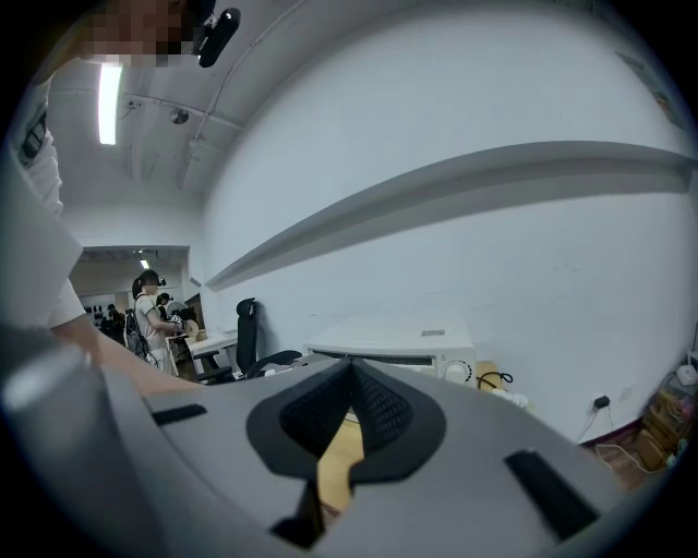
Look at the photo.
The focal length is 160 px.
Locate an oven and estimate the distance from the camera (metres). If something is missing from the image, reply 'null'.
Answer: <393, 337>, 0.369 m
